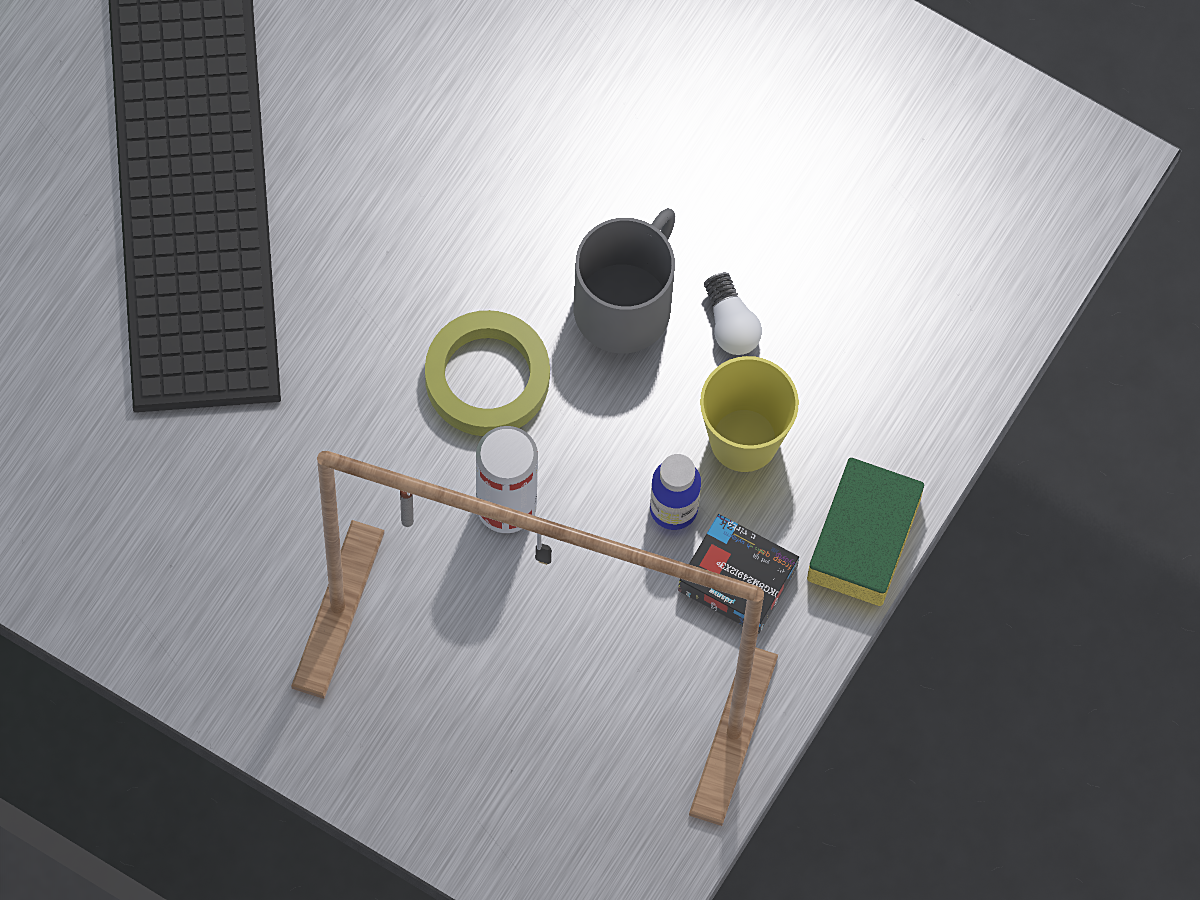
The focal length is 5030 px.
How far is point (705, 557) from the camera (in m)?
4.36
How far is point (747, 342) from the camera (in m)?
4.42
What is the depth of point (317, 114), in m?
4.53
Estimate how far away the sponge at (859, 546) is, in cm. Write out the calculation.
Actual size: about 11.4 cm
Edges: (843, 592), (887, 470)
Size in pixels = sqrt((887 - 843)^2 + (592 - 470)^2) = 130 px
Distance from the camera = focal length * actual size / size in pixels = 5030 * 11.4 / 130 = 441.1 cm
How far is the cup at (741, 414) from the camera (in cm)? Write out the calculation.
Actual size: about 9.6 cm
Edges: (716, 456), (773, 363)
Size in pixels = sqrt((773 - 716)^2 + (456 - 363)^2) = 109 px
Distance from the camera = focal length * actual size / size in pixels = 5030 * 9.6 / 109 = 443.0 cm
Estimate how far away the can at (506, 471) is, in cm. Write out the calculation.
Actual size: about 5.2 cm
Edges: (476, 471), (537, 471)
Size in pixels = 537 - 476 = 61 px
Distance from the camera = focal length * actual size / size in pixels = 5030 * 5.2 / 61 = 428.8 cm
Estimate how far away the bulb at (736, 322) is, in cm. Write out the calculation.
Actual size: about 7.7 cm
Edges: (725, 272), (743, 353)
Size in pixels = sqrt((743 - 725)^2 + (353 - 272)^2) = 83 px
Distance from the camera = focal length * actual size / size in pixels = 5030 * 7.7 / 83 = 466.6 cm
